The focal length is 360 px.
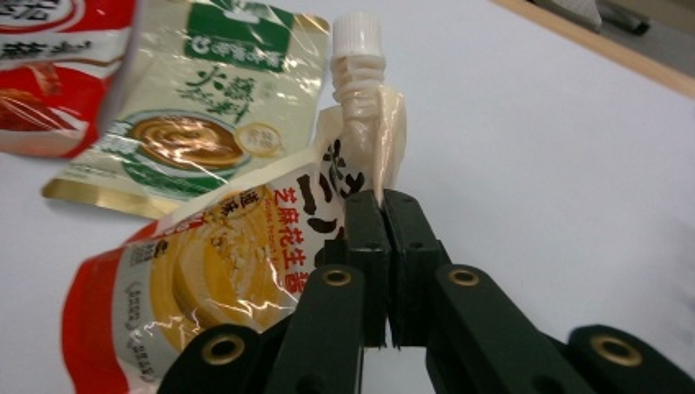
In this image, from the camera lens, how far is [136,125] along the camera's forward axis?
0.630 feet

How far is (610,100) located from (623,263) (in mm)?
162

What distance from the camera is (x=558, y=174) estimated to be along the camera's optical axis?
0.240m

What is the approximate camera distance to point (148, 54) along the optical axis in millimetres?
245

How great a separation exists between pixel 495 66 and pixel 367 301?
11.42 inches

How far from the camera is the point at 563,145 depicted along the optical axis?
25.8 cm

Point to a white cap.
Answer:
(356,36)

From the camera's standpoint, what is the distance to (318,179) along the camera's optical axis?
135 millimetres

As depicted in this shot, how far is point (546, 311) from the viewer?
0.602 ft

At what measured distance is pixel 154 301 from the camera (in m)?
0.117

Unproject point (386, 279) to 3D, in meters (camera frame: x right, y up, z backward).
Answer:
(0.009, -0.018, -0.079)

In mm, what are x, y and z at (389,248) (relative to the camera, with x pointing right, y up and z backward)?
(10, -12, -80)

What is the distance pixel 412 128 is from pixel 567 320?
146 mm

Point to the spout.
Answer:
(359,74)

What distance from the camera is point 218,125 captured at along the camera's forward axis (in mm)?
206

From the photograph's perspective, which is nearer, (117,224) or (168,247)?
(168,247)

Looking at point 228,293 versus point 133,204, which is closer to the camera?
point 228,293

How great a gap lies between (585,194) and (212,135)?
0.238 m

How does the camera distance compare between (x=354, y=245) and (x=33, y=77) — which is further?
(x=33, y=77)
